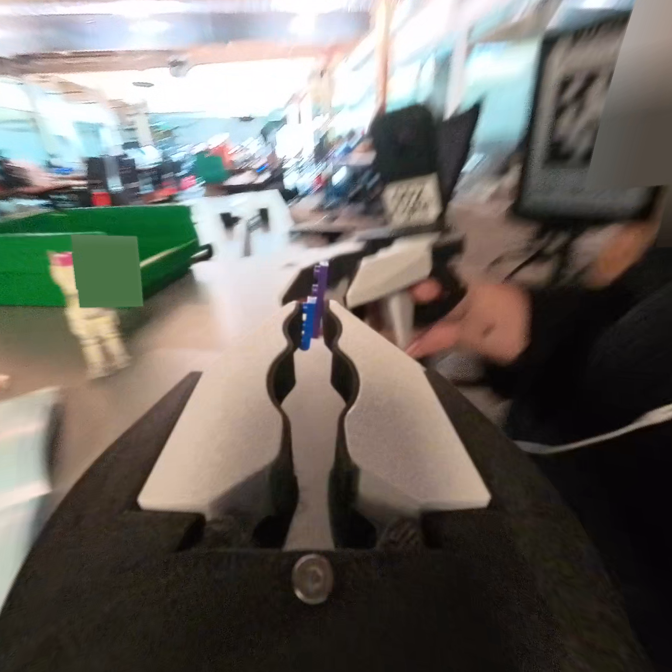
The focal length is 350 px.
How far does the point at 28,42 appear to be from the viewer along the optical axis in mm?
4538

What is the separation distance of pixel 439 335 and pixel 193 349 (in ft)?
0.80

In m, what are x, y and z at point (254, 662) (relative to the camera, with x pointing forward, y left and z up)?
(0.042, 0.010, -0.040)

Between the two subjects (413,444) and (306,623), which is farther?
(413,444)

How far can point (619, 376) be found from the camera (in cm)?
21.6

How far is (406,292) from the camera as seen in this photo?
202 millimetres

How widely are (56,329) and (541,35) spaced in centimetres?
91.4

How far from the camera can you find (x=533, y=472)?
0.234 feet

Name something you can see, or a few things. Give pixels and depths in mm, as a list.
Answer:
- green plastic bin (34, 265): 430 mm
- small blue-and-purple lego assembly (314, 310): 141 mm

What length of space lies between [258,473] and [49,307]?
562mm

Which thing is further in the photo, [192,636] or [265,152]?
[265,152]

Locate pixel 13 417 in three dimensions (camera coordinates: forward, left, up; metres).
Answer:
(0.240, 0.233, -0.059)

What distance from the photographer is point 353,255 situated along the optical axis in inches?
8.94

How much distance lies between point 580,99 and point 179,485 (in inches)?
33.80

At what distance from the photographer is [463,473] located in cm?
7.0

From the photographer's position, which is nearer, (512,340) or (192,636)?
(192,636)

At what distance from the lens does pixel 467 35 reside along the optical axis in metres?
5.12

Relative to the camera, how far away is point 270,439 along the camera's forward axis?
7.5 centimetres
